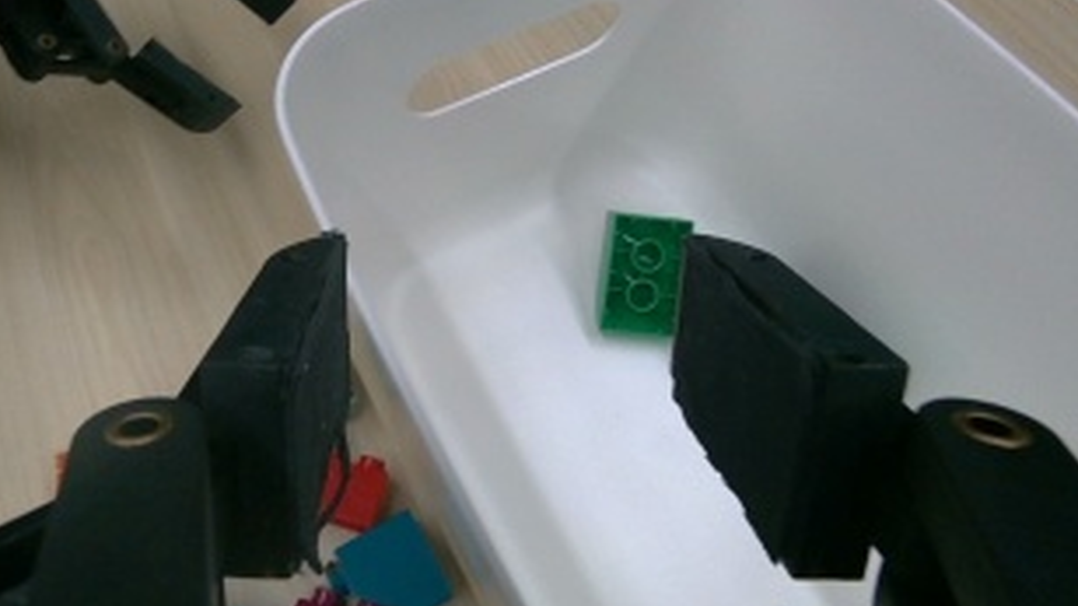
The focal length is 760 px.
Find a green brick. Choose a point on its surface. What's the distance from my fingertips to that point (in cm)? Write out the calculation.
Where the fingertips would meet: pixel (506, 286), depth ≈ 11.2 cm
Green brick: pixel (645, 274), depth ≈ 30.4 cm
Forward = object depth − fingertip depth = 30.4 − 11.2 = 19.2 cm
Right of the fingertips ≈ 7.1 cm
Down from the fingertips ≈ 0.7 cm
Straight-line distance = √(forward² + right² + down²) = √(19.2² + 7.1² + 0.7²) = 20.5 cm
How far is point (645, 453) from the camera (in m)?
0.294
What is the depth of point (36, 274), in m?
0.332
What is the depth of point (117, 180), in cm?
35.6
